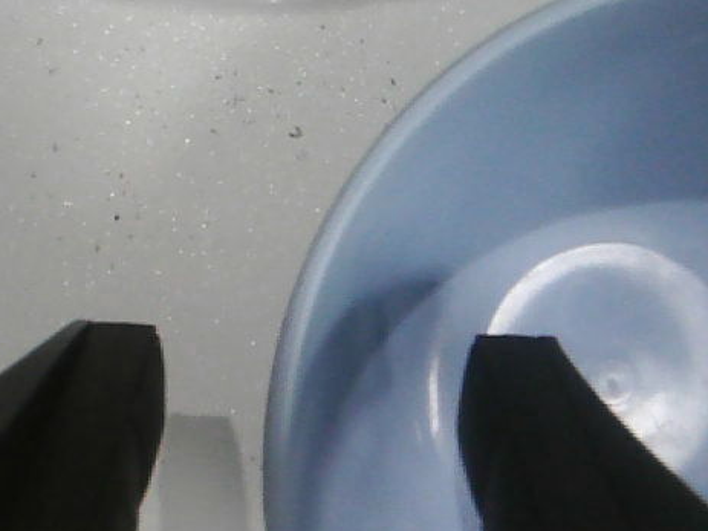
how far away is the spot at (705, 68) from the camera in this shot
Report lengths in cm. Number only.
13
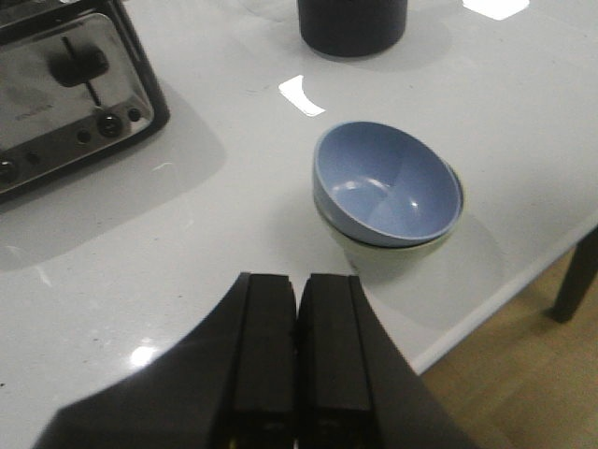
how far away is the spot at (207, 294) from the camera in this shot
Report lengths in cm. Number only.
42
